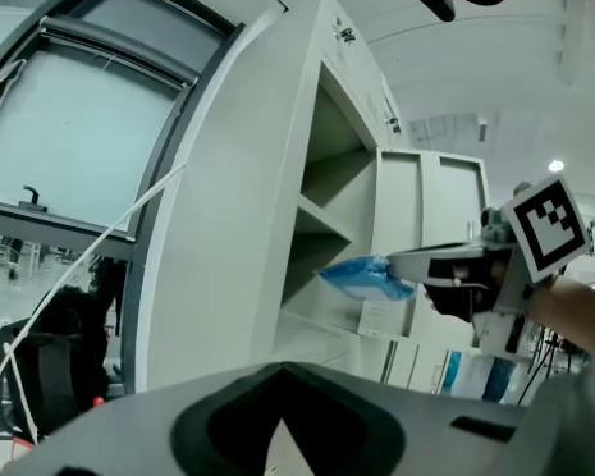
**Question:** What's the depth to the spot at (154, 137)?
**Answer:** 67.7 centimetres

**Question:** what is distance of the spot at (371, 173) to the camera
**Answer:** 44.8 centimetres

**Question:** The spot at (128, 165) — depth?
**Answer:** 60.1 centimetres

**Question:** Is it the spot at (439, 283) or the spot at (137, 279) that's farther from the camera?
**Answer:** the spot at (137, 279)

**Question:** Find the depth of the spot at (420, 133).
**Answer:** 363.2 centimetres

**Question:** So how far away from us is the spot at (334, 160) in this picture?
**Answer:** 53.4 centimetres

**Question:** What distance separates the spot at (128, 165) from the spot at (420, 133)?
**Answer:** 485.5 centimetres

